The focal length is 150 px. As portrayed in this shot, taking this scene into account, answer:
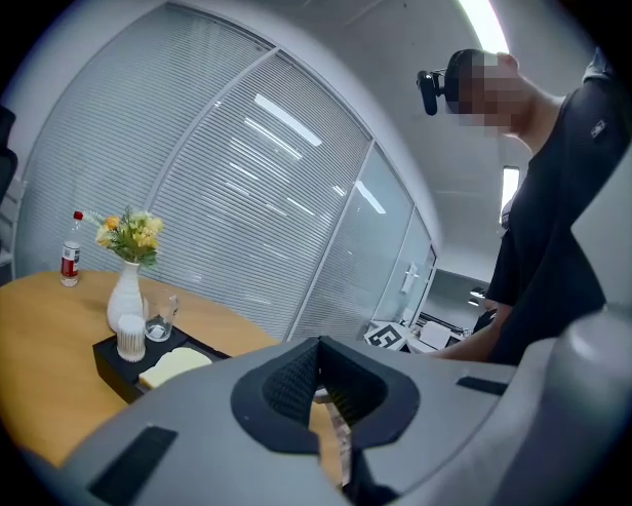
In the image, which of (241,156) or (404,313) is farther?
(404,313)

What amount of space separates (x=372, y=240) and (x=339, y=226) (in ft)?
1.57

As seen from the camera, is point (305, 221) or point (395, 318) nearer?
point (305, 221)

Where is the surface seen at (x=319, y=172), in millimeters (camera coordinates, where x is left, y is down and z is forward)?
(-26, -555, 1003)

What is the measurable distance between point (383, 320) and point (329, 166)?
1966 millimetres

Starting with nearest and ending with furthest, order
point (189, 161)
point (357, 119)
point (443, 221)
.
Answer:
1. point (189, 161)
2. point (357, 119)
3. point (443, 221)

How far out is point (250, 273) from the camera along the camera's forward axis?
2.841 feet

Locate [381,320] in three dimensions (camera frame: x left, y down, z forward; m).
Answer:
(-0.873, 0.904, 1.879)

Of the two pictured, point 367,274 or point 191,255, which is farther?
point 367,274

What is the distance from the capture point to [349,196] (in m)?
1.18

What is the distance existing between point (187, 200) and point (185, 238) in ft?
0.63

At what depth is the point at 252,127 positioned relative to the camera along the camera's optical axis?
0.71m

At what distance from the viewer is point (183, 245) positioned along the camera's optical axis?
0.64m

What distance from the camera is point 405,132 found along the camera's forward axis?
1569 millimetres

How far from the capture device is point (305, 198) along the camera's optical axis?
98.3 centimetres

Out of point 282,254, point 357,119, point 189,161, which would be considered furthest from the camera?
point 357,119

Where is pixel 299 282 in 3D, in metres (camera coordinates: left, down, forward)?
(0.119, 0.210, 1.071)

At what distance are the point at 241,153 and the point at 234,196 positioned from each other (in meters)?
0.25

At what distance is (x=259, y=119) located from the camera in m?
0.71

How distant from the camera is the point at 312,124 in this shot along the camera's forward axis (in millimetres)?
898

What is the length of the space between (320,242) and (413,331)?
1831mm

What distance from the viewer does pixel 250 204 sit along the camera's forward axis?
0.80 m

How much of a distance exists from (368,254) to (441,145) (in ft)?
6.39
